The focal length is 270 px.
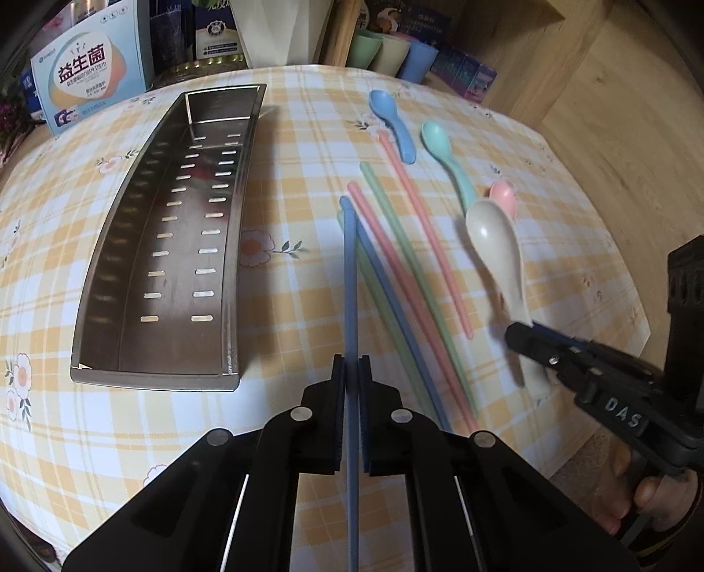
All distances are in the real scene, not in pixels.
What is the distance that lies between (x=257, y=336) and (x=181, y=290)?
0.06 m

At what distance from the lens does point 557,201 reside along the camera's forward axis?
32.6 cm

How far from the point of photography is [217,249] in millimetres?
165

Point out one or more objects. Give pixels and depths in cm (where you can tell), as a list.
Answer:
- wooden wall [616,110]
- plaid tablecloth [290,145]: 22.8 cm
- blue chopstick [350,281]: 17.1 cm
- white box [93,79]
- empty steel utensil tray [128,246]: 13.7 cm

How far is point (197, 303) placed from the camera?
0.15 metres

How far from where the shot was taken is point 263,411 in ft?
0.43

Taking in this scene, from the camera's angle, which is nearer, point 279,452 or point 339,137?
point 279,452

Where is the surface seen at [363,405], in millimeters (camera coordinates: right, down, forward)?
(4, 38, 87)

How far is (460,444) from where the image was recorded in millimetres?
70

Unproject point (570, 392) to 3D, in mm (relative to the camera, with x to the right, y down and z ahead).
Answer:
(204, 93, 176)

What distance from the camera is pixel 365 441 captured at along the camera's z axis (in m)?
0.07

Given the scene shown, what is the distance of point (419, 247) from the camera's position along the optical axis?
202 millimetres

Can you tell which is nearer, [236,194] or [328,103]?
[236,194]

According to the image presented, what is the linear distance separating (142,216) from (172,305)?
0.08 meters

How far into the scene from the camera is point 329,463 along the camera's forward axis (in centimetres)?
6.4

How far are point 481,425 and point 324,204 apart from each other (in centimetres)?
19.6

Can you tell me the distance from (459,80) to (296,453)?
77.7 centimetres
